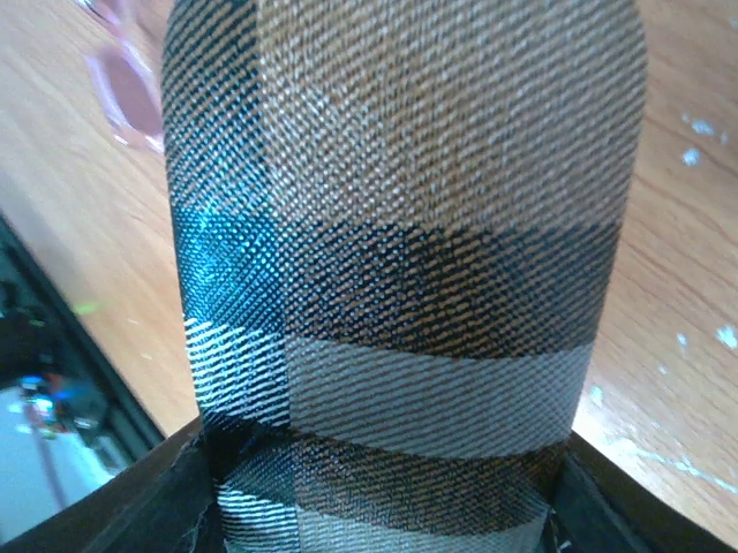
the point at (201, 218) or the point at (690, 100) nearer camera - the point at (201, 218)
lens-to-point at (95, 315) distance - 362 millimeters
the point at (497, 365) camera range - 57 millimeters
